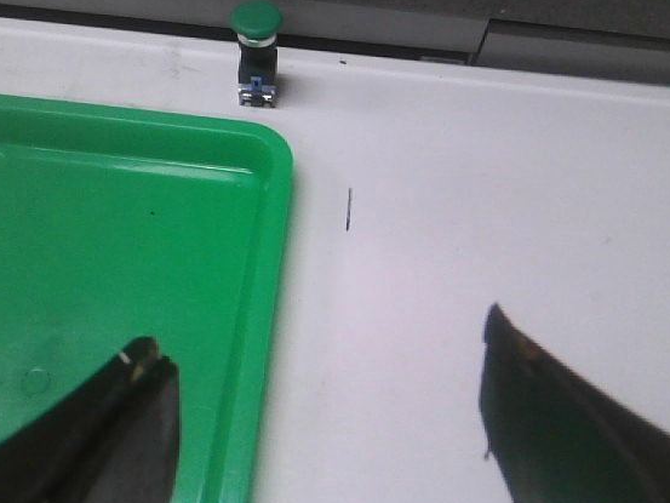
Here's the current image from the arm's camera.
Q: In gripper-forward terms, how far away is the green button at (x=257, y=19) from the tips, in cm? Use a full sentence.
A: The approach depth from the fingertips to the green button at (x=257, y=19) is about 35.6 cm.
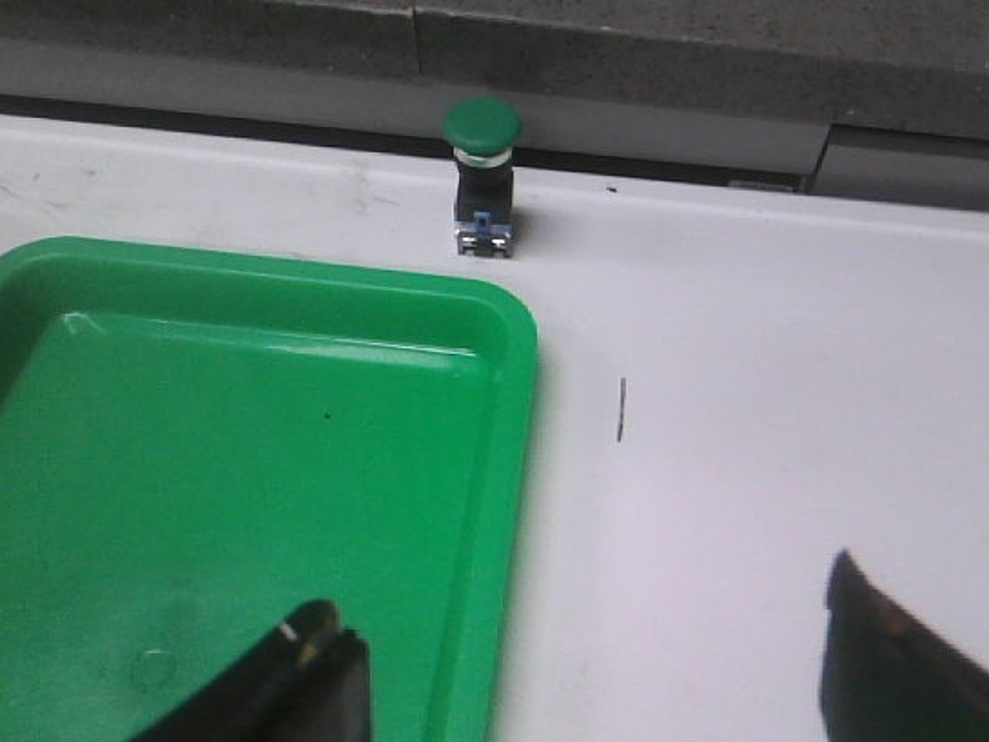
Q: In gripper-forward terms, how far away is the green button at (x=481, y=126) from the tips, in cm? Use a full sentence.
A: The approach depth from the fingertips to the green button at (x=481, y=126) is about 35.7 cm.
